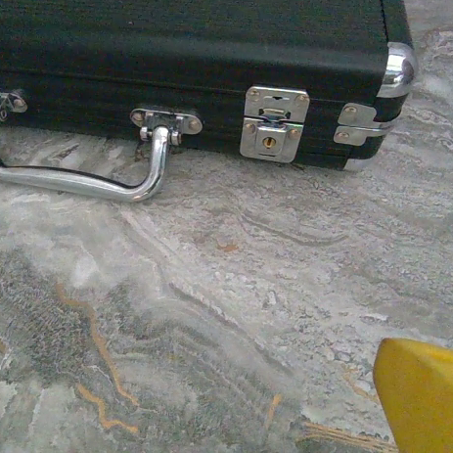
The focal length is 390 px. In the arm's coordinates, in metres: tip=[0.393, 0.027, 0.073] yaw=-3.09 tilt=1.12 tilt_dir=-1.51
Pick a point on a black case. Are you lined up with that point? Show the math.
Black case: pixel (130, 42)
Where the gripper would land if lowered straight down: (185, 414)
Offset right in the picture: about -0.020 m
Offset up in the picture: about 0.135 m
Picture right, in the arm's axes = (cos(yaw), sin(yaw)) = (cos(-3.09), sin(-3.09)) = (-0.999, -0.052)
Picture up, in the arm's axes = (-sin(yaw), cos(yaw)) = (0.052, -0.999)
Move = offset right * picture right + offset up * picture up = -0.020 * (-0.999, -0.052) + 0.135 * (0.052, -0.999) = (0.027, -0.134) m
Target = tip + move = (0.393, 0.027) + (0.027, -0.134) = (0.420, -0.107) m
Length of the move = sqrt(0.027^2 + (-0.134)^2) = 0.137 m
Lined up (within 0.02 m)? 0.137 >= 0.02, so no
